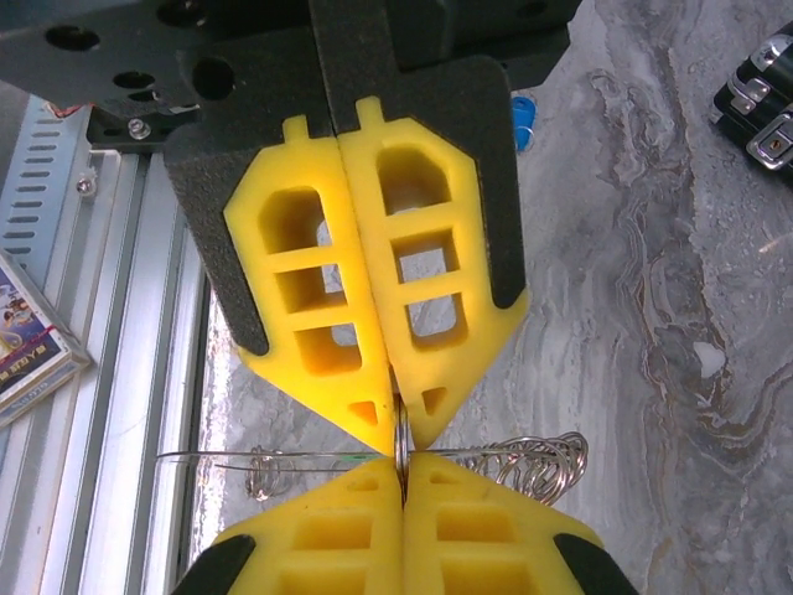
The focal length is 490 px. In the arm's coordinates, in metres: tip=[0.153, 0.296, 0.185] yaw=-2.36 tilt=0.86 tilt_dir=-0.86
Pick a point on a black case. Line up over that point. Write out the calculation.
Black case: pixel (752, 104)
Where the gripper would land: (379, 500)
Gap right in the image ≈ 0.237 m
Gap up in the image ≈ 0.227 m
Image right, in the arm's axes = (cos(yaw), sin(yaw)) = (cos(-2.36), sin(-2.36)) = (-0.710, -0.704)
Image up, in the arm's axes = (-sin(yaw), cos(yaw)) = (0.704, -0.710)
Move = gap right × image right + gap up × image up = 0.237 × (-0.710, -0.704) + 0.227 × (0.704, -0.710) = (-0.008, -0.328) m
New position = tip + move = (0.153, 0.296) + (-0.008, -0.328) = (0.145, -0.032) m
Length of the move = √((-0.008)² + (-0.328)²) = 0.328 m
Lined up before moving (within 0.02 m)? 0.328 ≥ 0.02, so no
